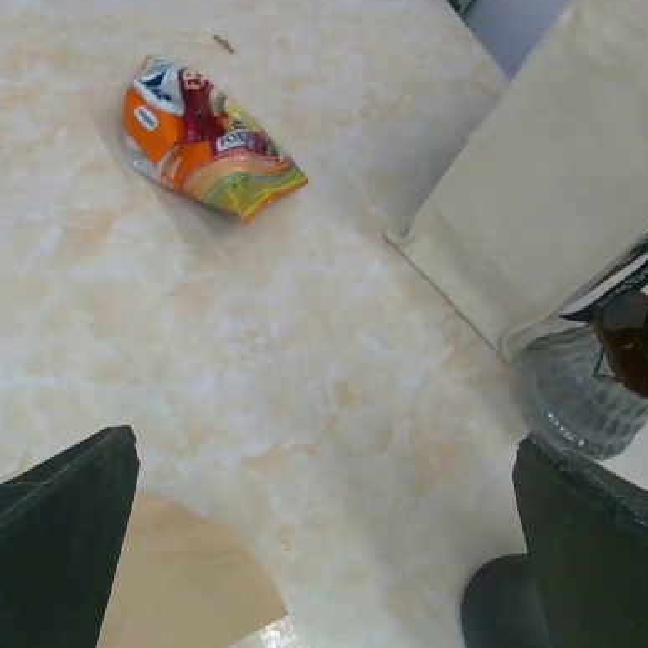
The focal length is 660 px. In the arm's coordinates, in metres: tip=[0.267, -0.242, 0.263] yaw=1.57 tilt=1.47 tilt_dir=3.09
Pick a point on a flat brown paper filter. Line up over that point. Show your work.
Flat brown paper filter: pixel (174, 590)
Going straight down, the gripper lands at: (153, 639)
Offset right in the picture ≈ 0.007 m
Offset up in the picture ≈ 0.024 m
Picture right, in the arm's axes = (cos(yaw), sin(yaw)) = (cos(1.57), sin(1.57)) = (0.001, 1.000)
Picture up, in the arm's axes = (-sin(yaw), cos(yaw)) = (-1.000, 0.001)
Move = offset right * picture right + offset up * picture up = 0.007 * (0.001, 1.000) + 0.024 * (-1.000, 0.001) = (-0.024, 0.007) m
Target = tip + move = (0.267, -0.242) + (-0.024, 0.007) = (0.243, -0.235) m
Length of the move = sqrt((-0.024)^2 + 0.007^2) = 0.025 m
Lined up before moving (within 0.02 m)? 0.025 >= 0.02, so no
